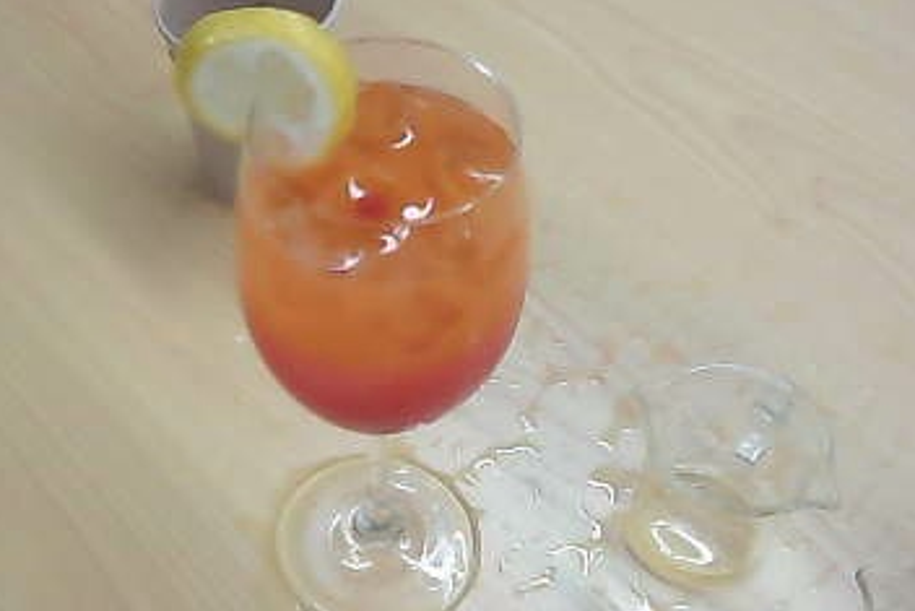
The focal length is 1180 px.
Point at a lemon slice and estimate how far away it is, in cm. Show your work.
Pixel: (269, 66)
Edges: (178, 48), (355, 107)
Apparent size = √((355 - 178)² + (107 - 48)²) = 187 px
True size ≈ 4.3 cm
Depth = focal length · true size / apparent size = 1180 · 4.3 / 187 = 27.1 cm
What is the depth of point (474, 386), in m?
0.306
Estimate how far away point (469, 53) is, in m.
0.595
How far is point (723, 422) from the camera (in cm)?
46.5
